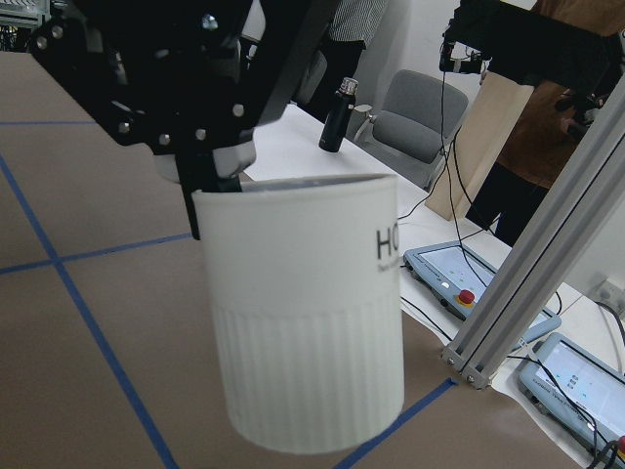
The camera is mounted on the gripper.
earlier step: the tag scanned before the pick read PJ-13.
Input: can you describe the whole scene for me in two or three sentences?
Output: a dark gripper is holding a white, ribbed container above a brown surface marked with blue lines. to the right there's a metal post and two tablet-like control panels with red buttons, with cables running around them. further back there's a grey chair, a dark bottle on a white surface and parts of people standing around.
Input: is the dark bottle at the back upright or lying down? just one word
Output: upright
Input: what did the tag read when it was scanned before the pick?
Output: the tag read PJ-13.
Input: How much extra depth does the surface at (x=420, y=264) have over the surface at (x=231, y=140) (inches)? Roughly is fine.
Output: 31
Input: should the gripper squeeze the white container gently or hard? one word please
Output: gently
